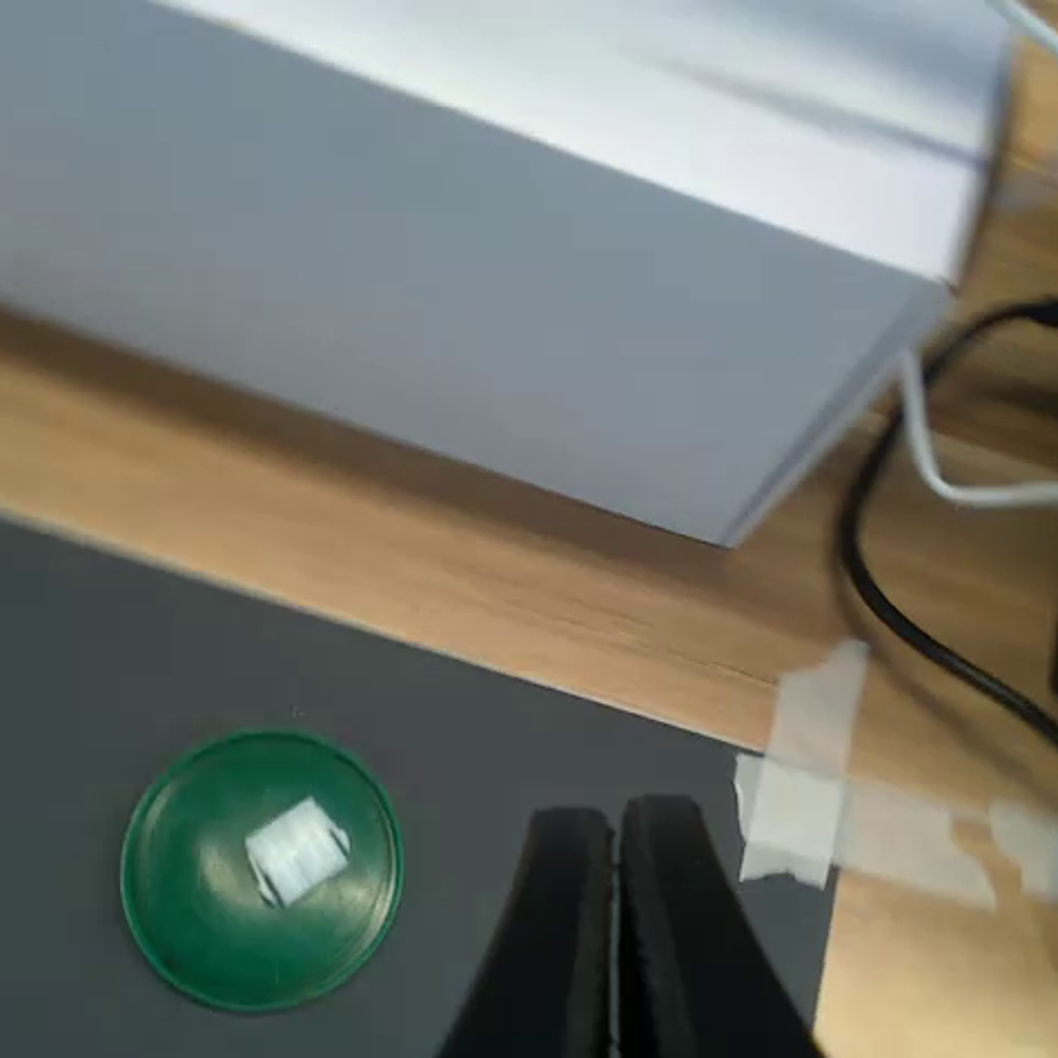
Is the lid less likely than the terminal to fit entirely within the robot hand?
yes
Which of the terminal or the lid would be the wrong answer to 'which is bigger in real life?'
the terminal
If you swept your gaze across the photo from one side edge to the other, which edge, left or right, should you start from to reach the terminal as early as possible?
left
